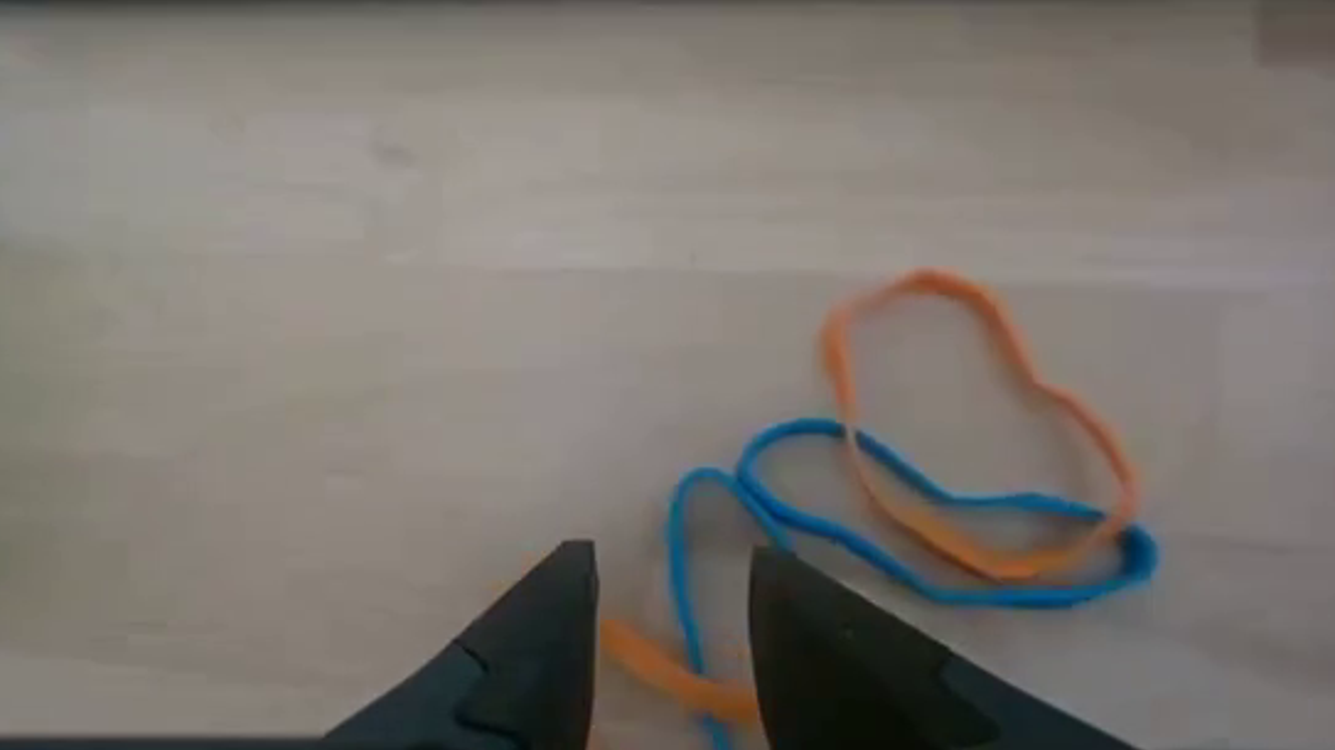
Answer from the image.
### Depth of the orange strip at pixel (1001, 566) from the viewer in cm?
About 15.1 centimeters from the camera.

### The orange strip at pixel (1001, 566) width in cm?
I'd put it at 4.0 centimeters.

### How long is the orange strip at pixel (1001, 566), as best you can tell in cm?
Estimated 6.5 centimeters.

